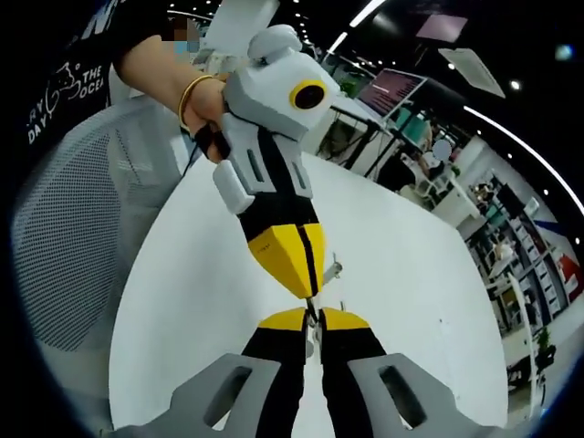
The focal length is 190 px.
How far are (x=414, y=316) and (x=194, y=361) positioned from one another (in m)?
0.38

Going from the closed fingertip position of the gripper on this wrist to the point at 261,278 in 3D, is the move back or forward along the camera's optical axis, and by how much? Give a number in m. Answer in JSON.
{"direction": "forward", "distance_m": 0.120}

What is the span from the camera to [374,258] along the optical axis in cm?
36.8

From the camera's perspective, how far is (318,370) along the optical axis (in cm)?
18.8

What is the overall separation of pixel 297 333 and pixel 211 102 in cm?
16.6

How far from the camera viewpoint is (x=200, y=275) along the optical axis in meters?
0.21

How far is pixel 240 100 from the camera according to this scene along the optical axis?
10.1 cm

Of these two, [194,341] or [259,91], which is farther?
[194,341]

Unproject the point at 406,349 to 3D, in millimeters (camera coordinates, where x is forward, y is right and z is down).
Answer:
(246, 177, 220)

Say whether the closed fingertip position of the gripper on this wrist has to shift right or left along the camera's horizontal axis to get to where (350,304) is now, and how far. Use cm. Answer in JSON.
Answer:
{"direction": "right", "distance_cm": 6.8}

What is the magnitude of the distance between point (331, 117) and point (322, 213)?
5.237 ft

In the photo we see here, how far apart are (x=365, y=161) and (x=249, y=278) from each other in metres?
2.00

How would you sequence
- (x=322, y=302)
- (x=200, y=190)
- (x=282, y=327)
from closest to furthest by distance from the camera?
(x=282, y=327) → (x=322, y=302) → (x=200, y=190)

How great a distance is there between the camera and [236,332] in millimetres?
185

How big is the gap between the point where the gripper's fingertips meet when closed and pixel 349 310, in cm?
16.9

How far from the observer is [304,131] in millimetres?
153

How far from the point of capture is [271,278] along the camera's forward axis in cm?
25.1

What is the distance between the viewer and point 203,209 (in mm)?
273

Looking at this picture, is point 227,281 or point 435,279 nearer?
point 227,281

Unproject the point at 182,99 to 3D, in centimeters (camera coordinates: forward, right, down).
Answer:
(12.6, -11.3, -11.5)

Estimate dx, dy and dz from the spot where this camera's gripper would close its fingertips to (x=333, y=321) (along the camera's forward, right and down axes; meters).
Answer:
(-0.036, 0.011, -0.011)

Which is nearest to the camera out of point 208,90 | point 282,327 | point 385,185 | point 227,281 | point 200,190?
point 282,327

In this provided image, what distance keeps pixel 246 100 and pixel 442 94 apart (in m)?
1.90

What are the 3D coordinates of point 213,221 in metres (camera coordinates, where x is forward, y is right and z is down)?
(0.269, -0.136, -0.003)

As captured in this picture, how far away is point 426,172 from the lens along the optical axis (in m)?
2.05

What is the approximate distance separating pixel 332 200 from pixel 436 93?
1685 mm

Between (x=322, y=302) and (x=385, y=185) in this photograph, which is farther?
(x=385, y=185)
